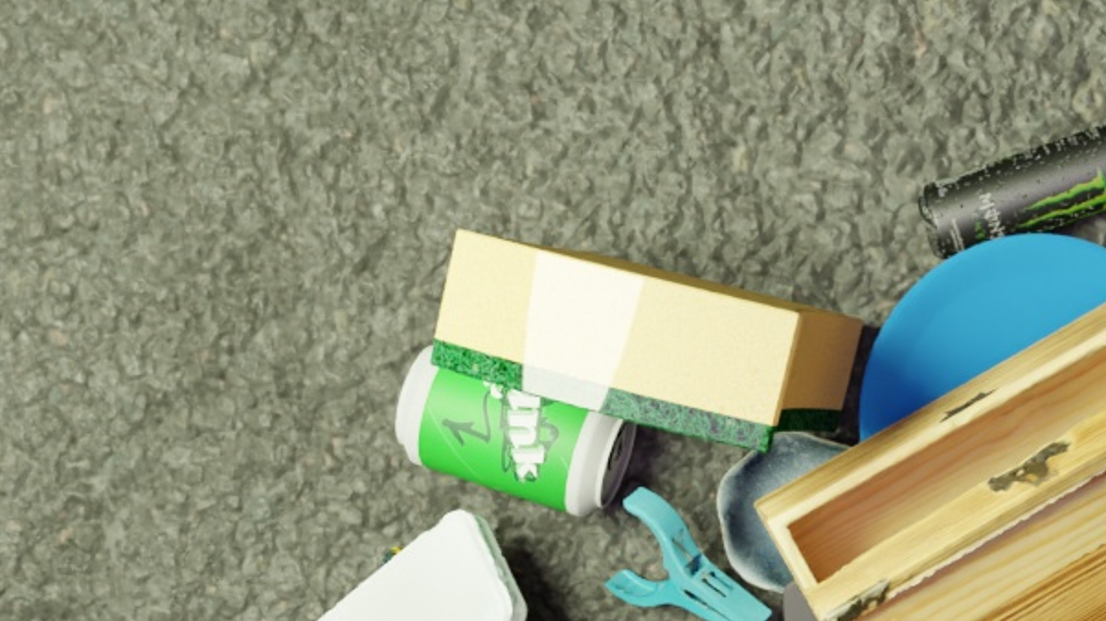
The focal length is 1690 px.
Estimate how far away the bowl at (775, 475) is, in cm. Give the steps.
Edges: (803, 431), (743, 580)
Real size ≈ 10.5 cm
Apparent size = √((803 - 743)² + (580 - 431)²) = 161 px
Depth = focal length × real size / apparent size = 1690 × 10.5 / 161 = 110.2 cm
